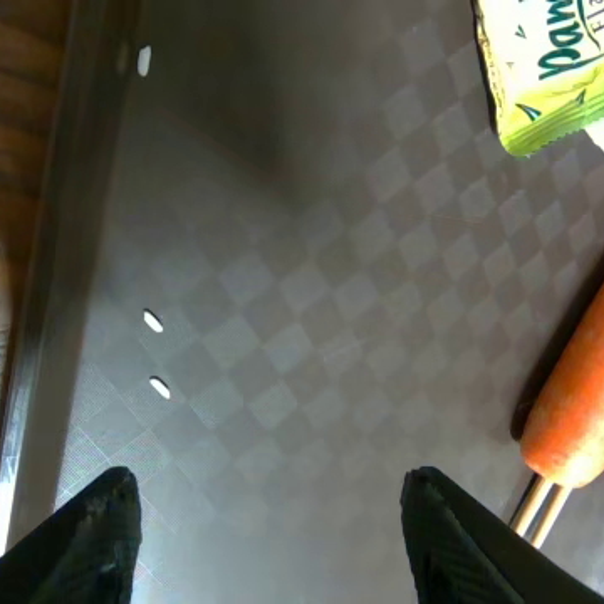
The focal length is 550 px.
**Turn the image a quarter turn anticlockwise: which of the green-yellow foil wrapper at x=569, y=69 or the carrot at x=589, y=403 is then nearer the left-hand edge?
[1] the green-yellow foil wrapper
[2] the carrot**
[1] the green-yellow foil wrapper

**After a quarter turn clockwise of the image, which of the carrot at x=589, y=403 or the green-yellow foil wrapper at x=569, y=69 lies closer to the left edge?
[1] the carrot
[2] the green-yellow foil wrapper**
[1] the carrot

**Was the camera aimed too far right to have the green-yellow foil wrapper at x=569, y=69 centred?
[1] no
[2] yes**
[1] no

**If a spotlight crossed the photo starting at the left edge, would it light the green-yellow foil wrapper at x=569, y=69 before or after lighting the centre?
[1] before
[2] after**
[2] after

